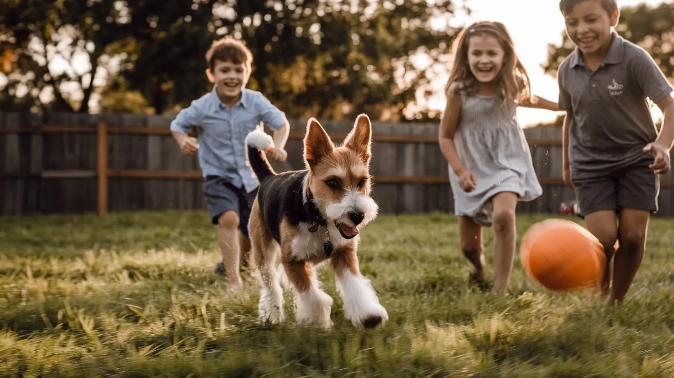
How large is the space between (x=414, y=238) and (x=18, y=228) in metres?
6.49

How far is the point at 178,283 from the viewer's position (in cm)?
538

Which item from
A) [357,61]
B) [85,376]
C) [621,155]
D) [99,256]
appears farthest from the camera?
[357,61]

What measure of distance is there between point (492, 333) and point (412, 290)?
1.49 metres

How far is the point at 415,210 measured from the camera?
51.6 ft

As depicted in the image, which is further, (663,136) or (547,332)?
(663,136)

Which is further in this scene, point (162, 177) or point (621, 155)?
point (162, 177)

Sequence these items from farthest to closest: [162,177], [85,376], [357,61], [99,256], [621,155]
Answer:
[357,61] → [162,177] → [99,256] → [621,155] → [85,376]

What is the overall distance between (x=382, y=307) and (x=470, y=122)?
2155 millimetres

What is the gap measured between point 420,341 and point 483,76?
102 inches

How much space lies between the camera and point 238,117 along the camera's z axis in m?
6.04

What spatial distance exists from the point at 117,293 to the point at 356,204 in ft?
7.65

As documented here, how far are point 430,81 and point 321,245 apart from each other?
24250 mm

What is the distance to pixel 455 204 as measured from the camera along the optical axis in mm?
5672

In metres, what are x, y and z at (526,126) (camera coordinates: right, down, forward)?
(4.89, -1.62, 17.88)

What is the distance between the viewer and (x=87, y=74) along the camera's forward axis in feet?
76.1

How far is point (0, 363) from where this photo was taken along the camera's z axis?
10.8ft

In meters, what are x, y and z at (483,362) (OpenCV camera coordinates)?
(0.65, 0.77, 3.09)

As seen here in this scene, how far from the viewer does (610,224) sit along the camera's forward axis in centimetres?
470

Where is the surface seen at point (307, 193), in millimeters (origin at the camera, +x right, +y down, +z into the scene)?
(-158, 24, 3791)

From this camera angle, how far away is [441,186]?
51.7 ft

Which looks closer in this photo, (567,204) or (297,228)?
(297,228)

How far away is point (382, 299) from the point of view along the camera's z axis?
4.51 m
